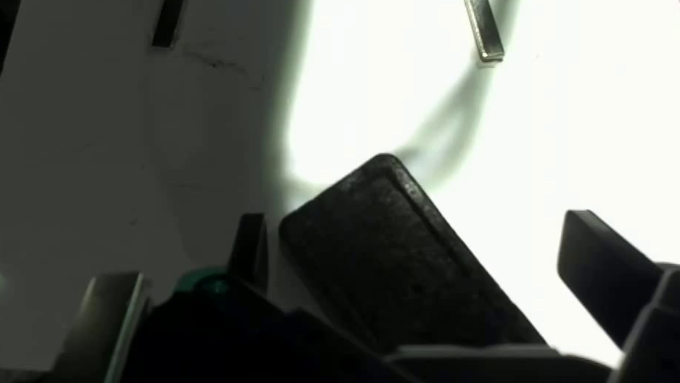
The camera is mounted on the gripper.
Which is at less depth: the silvery strip at (479, 5) or the dark block at (402, 257)? Tell me briefly. Answer: Should be the dark block.
Pixel (98, 330) is how far from the camera? Tell me briefly. Answer: 97 mm.
Give the depth of pixel (319, 68) relative to the camera. Answer in a sentence. Answer: Its depth is about 231 mm.
Say the depth of pixel (462, 115). Answer in a sentence. Answer: It's roughly 224 mm from the lens.
What distance is pixel (500, 255) from the camera at? Tell me briefly. Answer: About 203 mm.
depth from camera for pixel (355, 187)
Tell me briefly. Answer: 206 mm, roughly.
What's the camera depth reading for pixel (356, 77)? Tell me briefly. Answer: Around 230 mm.
